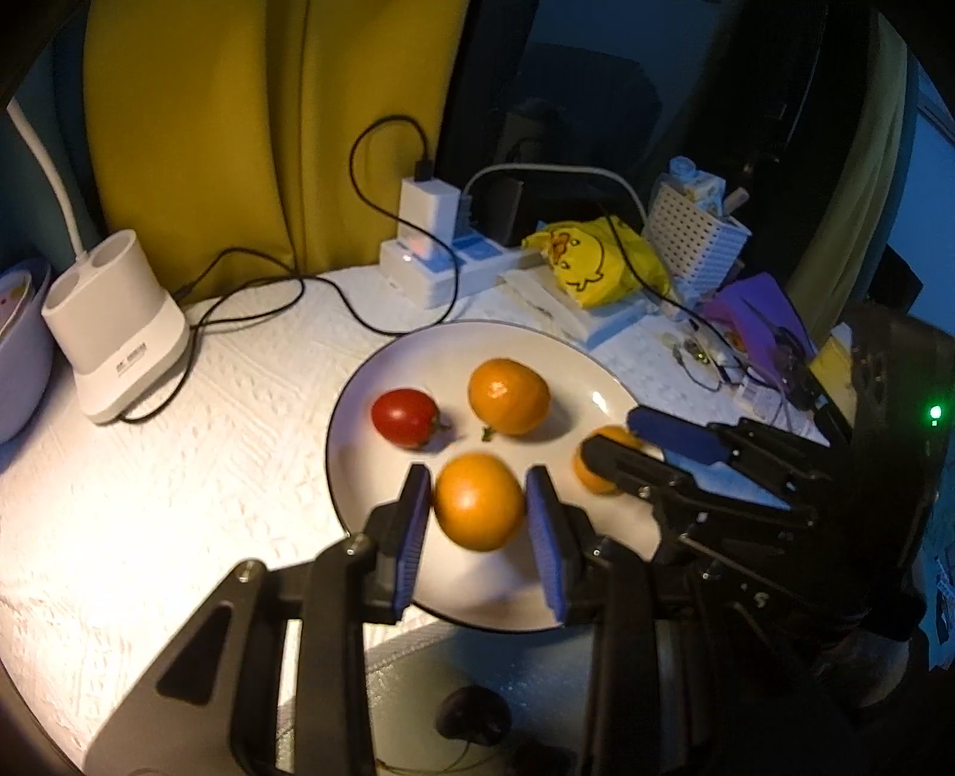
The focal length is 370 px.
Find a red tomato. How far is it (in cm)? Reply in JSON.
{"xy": [406, 416], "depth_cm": 17.1}
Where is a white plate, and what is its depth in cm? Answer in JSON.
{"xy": [492, 591], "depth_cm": 14.3}
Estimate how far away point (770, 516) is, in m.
0.092
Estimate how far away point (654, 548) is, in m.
0.147
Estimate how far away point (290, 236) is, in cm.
25.1
